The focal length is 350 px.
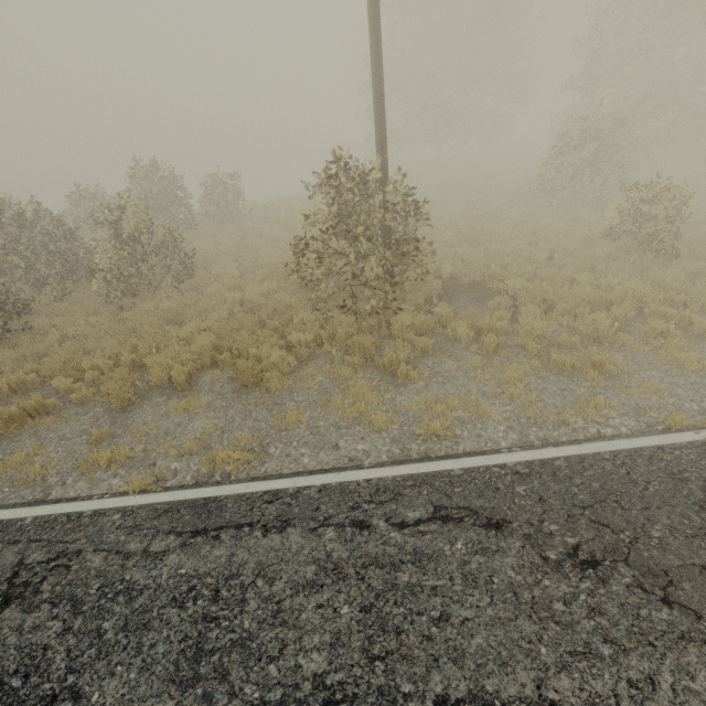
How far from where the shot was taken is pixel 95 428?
254 inches

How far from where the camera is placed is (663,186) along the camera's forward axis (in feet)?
30.9

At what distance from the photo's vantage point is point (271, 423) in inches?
239

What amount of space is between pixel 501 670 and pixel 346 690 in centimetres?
129

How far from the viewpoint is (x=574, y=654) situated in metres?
2.96

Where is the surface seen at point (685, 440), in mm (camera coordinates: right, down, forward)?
(4420, 1166, 4691)

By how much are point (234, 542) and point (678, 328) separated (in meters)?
8.88

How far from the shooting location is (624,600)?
3240mm

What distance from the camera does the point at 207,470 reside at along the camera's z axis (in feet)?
17.1

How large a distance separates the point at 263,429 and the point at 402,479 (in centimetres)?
255

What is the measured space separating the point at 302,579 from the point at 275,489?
129cm

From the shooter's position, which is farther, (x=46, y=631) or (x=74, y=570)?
(x=74, y=570)

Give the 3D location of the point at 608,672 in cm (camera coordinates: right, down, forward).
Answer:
(206, 257, 284)

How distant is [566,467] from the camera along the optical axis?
454 cm

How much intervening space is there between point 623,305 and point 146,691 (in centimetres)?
980

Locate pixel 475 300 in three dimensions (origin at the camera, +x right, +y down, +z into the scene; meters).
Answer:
(3.30, -1.41, 9.47)

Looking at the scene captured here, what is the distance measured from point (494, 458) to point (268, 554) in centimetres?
310

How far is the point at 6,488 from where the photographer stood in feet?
18.0

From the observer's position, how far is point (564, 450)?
4.77 m

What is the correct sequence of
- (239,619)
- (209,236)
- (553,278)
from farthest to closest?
(209,236), (553,278), (239,619)

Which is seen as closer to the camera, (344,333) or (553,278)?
(344,333)

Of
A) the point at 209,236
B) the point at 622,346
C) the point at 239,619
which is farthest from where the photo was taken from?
the point at 209,236

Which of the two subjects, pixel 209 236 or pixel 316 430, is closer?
pixel 316 430
